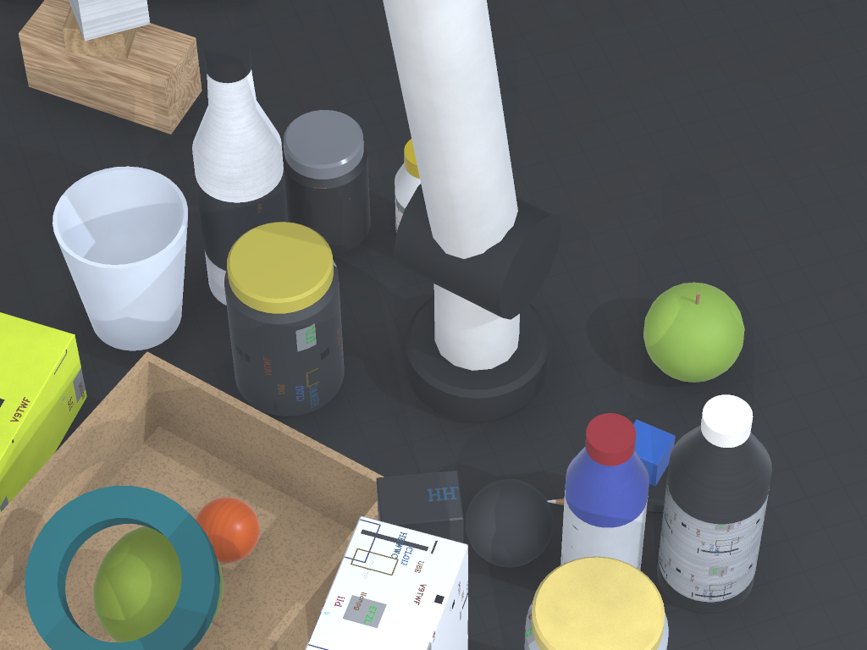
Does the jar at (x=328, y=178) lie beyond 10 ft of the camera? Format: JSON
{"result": false}
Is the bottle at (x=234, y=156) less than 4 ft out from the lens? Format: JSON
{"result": false}
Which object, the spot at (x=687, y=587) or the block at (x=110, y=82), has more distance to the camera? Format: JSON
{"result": "block at (x=110, y=82)"}
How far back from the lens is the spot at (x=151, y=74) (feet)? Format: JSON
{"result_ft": 6.0}
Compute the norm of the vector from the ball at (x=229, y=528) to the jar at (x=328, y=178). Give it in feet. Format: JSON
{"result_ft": 0.9}
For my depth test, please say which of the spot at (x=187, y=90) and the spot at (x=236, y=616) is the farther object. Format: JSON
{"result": "spot at (x=187, y=90)"}
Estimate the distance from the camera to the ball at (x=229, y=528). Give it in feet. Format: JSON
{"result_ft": 5.2}
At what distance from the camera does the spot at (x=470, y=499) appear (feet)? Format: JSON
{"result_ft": 5.4}
